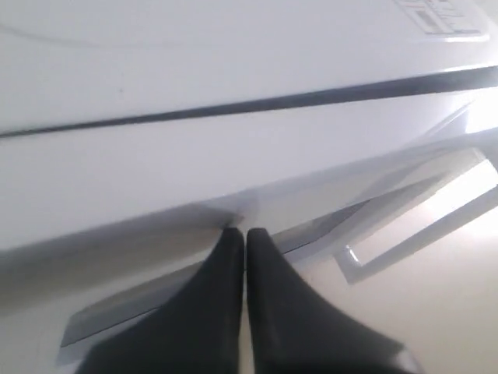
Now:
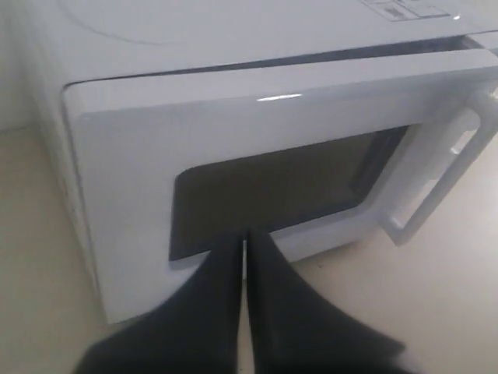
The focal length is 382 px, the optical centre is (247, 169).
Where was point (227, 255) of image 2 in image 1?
on the gripper
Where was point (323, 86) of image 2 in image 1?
[365, 160]
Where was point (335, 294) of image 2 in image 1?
hidden
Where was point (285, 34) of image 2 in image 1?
[301, 42]
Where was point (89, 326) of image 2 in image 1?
out of view
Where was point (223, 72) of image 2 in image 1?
[202, 127]
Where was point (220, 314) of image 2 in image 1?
on the gripper
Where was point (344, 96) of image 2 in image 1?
[382, 168]
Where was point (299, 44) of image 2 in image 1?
[324, 67]
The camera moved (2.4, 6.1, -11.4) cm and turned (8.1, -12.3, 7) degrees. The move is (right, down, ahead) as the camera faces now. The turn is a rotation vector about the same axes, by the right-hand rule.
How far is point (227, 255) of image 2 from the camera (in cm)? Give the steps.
Same point in image 1: it moves with the camera, so can't triangulate
Estimated depth ≈ 9.3 cm
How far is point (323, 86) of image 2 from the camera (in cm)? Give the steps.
Same point in image 1: (365, 160)
Lens distortion: small
With the camera's turn undone = (365, 160) rotated by (-8.1, 12.3, -7) degrees = (465, 195)
Shift in x = 465 - 323 = 142 px
Pixels from centre = 465 - 247 = 218 px
Depth = (focal length * move right - pixels from centre * move ahead) / shift = (382 * 2.4 - 218 * (-11.4)) / 142 = (916.8 - (-2485.2)) / 142 = 3402 / 142 = 24.0 cm
